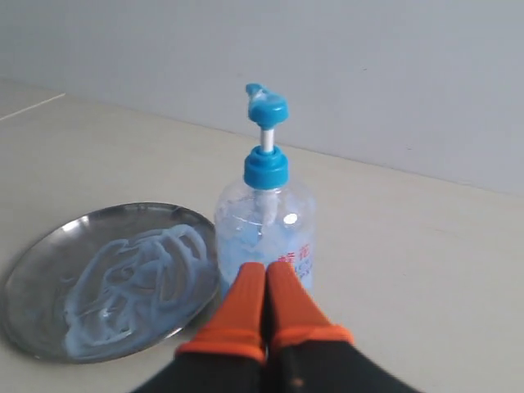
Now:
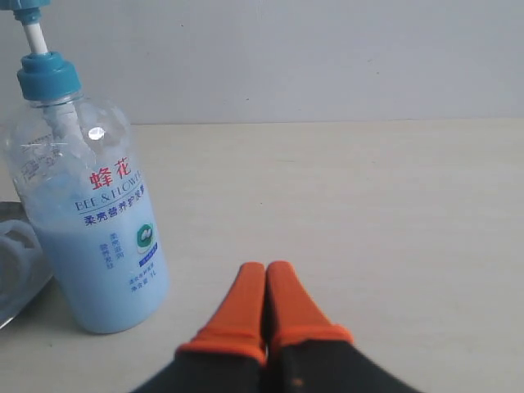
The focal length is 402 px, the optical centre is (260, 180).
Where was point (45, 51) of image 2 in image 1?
[270, 149]
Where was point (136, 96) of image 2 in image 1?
[300, 124]
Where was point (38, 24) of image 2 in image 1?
[272, 130]
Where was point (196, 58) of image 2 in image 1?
[368, 103]
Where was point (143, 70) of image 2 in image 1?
[314, 103]
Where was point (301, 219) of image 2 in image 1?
[445, 309]
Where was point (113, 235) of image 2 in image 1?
hidden
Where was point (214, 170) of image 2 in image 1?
[361, 222]
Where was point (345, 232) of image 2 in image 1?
[490, 341]
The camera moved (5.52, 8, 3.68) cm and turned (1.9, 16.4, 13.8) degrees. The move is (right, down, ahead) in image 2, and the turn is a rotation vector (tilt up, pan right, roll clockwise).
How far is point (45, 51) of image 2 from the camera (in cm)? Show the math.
In image 1: (270, 149)
Lens distortion: small
With the camera's turn undone = (270, 149) rotated by (-1.9, -16.4, -13.8) degrees = (147, 174)
Disparity in y = 174 - 51 = 123 px
Pixels from centre = 174 - 180 = -6 px
Depth = (focal length * move down - pixels from centre * move ahead) / disparity = (402 * 8 - (-6) * 3.68) / 123 = (3216 - (-22.08)) / 123 = 3238.08 / 123 = 26.3 cm
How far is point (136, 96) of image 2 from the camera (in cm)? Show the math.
In image 1: (300, 124)
Lens distortion: small
With the camera's turn undone = (300, 124) rotated by (-1.9, -16.4, -13.8) degrees = (172, 143)
Disparity in y = 143 - 96 = 47 px
Pixels from centre = 143 - 180 = -37 px
Depth = (focal length * move down - pixels from centre * move ahead) / disparity = (402 * 8 - (-37) * 3.68) / 47 = (3216 - (-136.16)) / 47 = 3352.16 / 47 = 71.3 cm
